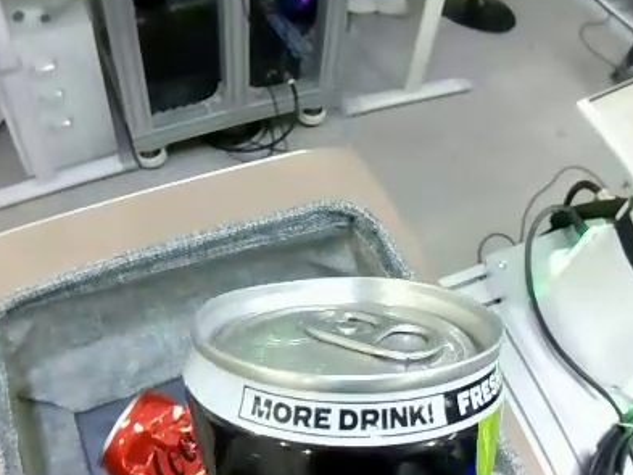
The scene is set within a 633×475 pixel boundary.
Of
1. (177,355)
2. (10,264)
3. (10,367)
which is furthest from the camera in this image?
(10,264)

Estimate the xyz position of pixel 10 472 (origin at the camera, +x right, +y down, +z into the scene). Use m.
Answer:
(-0.132, 0.101, 0.215)

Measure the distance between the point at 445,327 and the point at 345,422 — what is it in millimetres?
37

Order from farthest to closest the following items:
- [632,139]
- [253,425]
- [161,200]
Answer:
[632,139] → [161,200] → [253,425]

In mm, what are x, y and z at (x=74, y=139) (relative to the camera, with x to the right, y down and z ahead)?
(-659, -284, 1507)

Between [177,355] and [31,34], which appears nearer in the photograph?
[177,355]

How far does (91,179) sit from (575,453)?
4.608 feet

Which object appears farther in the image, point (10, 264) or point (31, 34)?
point (31, 34)

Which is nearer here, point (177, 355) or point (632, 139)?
point (177, 355)

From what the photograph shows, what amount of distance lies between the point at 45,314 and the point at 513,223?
147.4cm

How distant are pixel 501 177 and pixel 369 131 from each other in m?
0.414

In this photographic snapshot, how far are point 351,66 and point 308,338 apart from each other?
187.8 cm

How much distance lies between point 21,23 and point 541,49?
1.872 metres

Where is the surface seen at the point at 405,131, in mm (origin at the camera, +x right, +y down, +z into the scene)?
(270, -321, 1732)

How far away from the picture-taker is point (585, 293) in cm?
49.9

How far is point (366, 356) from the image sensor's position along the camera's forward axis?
110 mm

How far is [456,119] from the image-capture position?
180.0cm

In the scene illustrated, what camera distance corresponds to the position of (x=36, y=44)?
125.6 centimetres

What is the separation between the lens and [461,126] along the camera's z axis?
5.853ft

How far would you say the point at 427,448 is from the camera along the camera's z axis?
94mm

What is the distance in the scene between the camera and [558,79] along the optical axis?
2046mm

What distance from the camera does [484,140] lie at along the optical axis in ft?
5.771

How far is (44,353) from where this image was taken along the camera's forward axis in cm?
29.3
